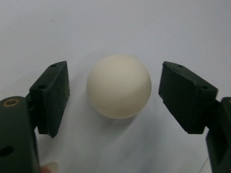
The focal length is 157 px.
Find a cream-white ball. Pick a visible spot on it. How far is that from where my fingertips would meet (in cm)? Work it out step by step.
Where the fingertips would meet: at (111, 79), depth ≈ 10.8 cm
Cream-white ball: at (118, 86), depth ≈ 8.4 cm
Forward = object depth - fingertip depth = 8.4 - 10.8 = -2.4 cm
Right of the fingertips ≈ 0.3 cm
Down from the fingertips ≈ 0.5 cm
Straight-line distance = √(forward² + right² + down²) = √((-2.4)² + 0.3² + 0.5²) = 2.5 cm
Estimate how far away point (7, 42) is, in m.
0.117
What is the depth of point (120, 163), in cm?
10.2
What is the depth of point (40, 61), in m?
0.116
